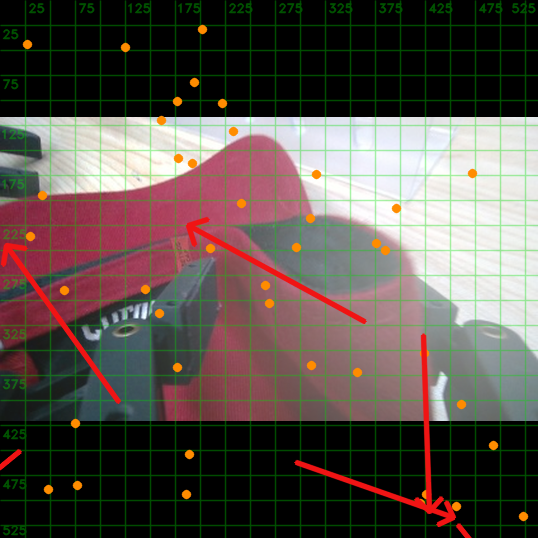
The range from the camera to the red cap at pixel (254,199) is 154 millimetres.
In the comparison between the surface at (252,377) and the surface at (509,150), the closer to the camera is the surface at (252,377).
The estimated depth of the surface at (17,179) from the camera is 212 millimetres.
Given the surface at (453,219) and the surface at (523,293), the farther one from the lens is the surface at (453,219).
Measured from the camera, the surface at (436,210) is 143 millimetres away.
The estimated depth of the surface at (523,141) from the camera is 154 millimetres.
